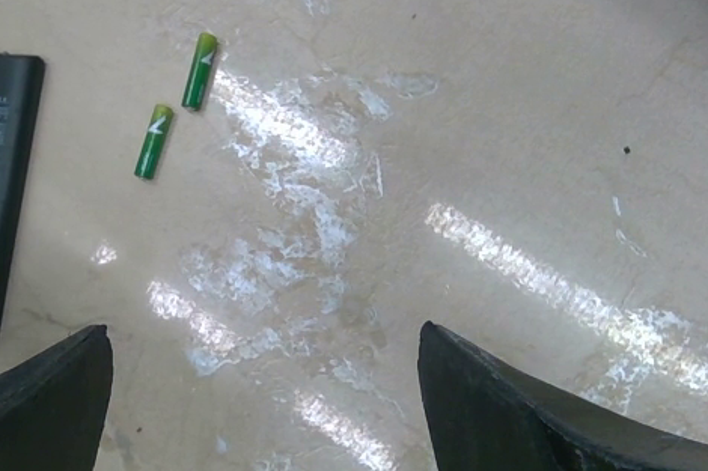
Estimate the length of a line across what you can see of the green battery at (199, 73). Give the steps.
Physical size ≈ 4.4 cm
Endpoints: (191, 108), (210, 34)
Apparent size = √((210 − 191)² + (108 − 34)²) = 76 px
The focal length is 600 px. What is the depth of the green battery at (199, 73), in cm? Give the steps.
Distance from the camera = focal length × physical size / apparent size = 600 × 4.4 / 76 = 34.7 cm
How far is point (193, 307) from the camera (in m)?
0.336
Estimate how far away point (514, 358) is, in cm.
29.1
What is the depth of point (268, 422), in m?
0.322
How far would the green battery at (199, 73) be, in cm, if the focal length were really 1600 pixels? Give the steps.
Distance from the camera = focal length × physical size / apparent size = 1600 × 4.4 / 76 = 92.6 cm
